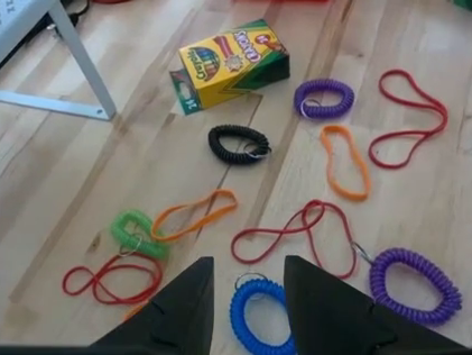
The green coil at pixel <138, 243> is to the right of the end effector, true?
No.

To aim at the yellow-and-green crayon box at pixel <234, 62>, must I shift up or down in what my camera sees? Reply in plain English.
Up, in its own frame.

To point the jaws dead-on at the black coil at pixel <225, 130>, how much should they move horizontally and vertically in the gripper's frame (cm)? Reply in plain English.
Shift it 0.3 centimeters to the left and 0.5 centimeters up.

what's the forward distance to the black coil at pixel <225, 130> from the fingertips along the gripper's axis
Measure in cm. Reply in plain English.
24.8 centimeters or so.

Would the gripper still be short of the yellow-and-green crayon box at pixel <234, 62> after advancing 46 centimeters in the direction it points?
No.

